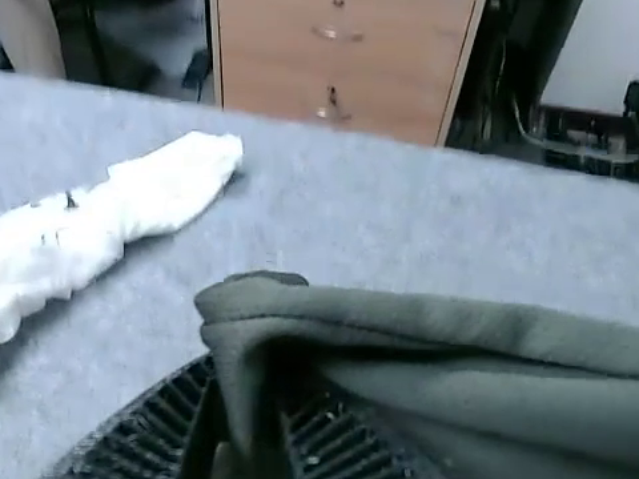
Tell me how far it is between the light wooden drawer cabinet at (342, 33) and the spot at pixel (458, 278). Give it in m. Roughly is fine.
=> Somewhere around 0.84 metres.
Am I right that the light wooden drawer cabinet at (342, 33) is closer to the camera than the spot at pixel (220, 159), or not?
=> nope
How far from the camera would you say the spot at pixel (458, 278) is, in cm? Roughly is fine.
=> I'd estimate 46 centimetres.
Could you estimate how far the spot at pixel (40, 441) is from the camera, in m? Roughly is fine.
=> The camera is 0.36 metres from the spot at pixel (40, 441).
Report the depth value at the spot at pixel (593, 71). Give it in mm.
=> Roughly 1452 millimetres from the viewpoint.
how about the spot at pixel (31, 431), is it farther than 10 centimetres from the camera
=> yep
